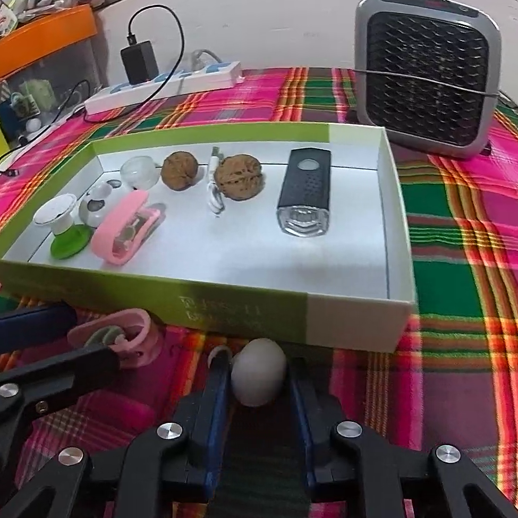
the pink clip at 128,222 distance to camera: 173 millimeters
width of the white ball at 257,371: 19 millimeters
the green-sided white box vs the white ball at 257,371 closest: the white ball
